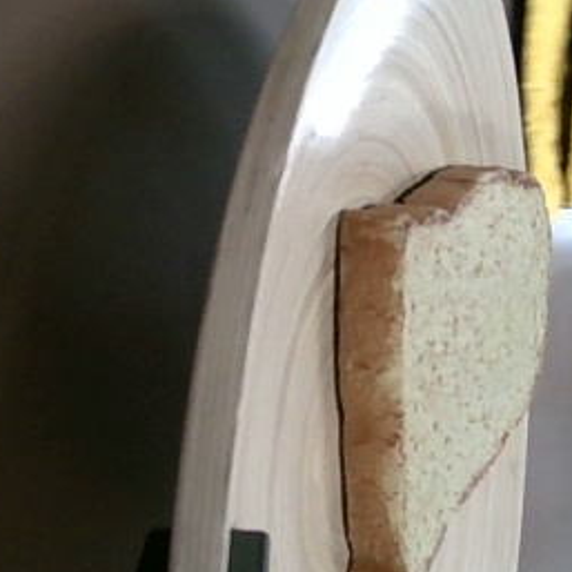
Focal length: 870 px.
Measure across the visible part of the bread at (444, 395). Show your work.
Physical size ≈ 11.4 cm
Edges: (444, 170), (444, 535)
Apparent size = 535 - 170 = 365 px
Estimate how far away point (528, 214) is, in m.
0.31
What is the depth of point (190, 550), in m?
0.12
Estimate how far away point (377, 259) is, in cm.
22.2
